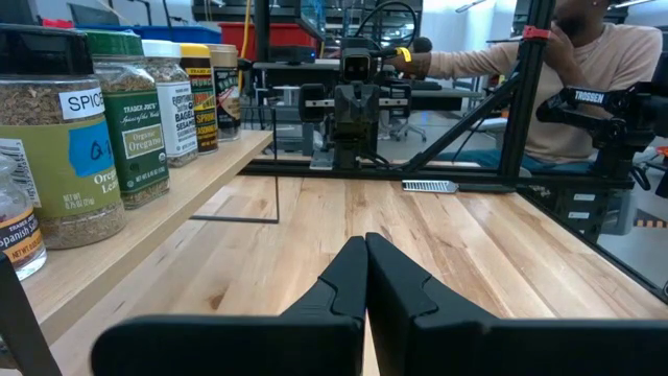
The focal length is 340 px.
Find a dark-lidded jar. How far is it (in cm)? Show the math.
Location: (126, 79)
Endpoints: (115, 33), (151, 200)
Size in the image = sqrt((151 - 115)**2 + (200 - 33)**2) = 171 px
Actual size ~ 10.6 cm
Depth = focal length * actual size / size in the image = 340 * 10.6 / 171 = 21.1 cm
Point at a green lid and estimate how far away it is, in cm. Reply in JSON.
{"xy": [108, 42], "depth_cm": 19.4}
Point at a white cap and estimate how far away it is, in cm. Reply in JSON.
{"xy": [159, 48], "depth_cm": 27.6}
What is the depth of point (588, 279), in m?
0.422
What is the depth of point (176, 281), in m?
0.394
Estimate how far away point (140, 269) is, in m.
0.411
